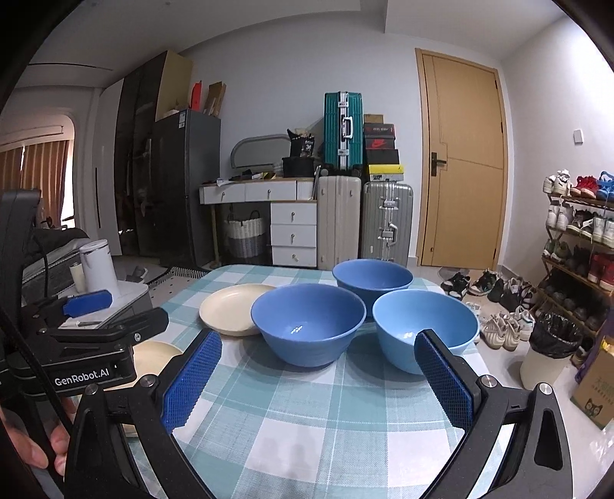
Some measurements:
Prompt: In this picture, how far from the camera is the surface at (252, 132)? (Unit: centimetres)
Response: Around 191.1 cm

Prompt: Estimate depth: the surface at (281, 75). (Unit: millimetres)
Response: Around 1679 mm

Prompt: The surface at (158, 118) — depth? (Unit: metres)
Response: Around 1.564 m

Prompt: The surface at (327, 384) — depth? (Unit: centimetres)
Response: Around 30.2 cm

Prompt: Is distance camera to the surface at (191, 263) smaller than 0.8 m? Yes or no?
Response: No

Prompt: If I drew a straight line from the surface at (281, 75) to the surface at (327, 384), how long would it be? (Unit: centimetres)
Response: Around 244.2 cm

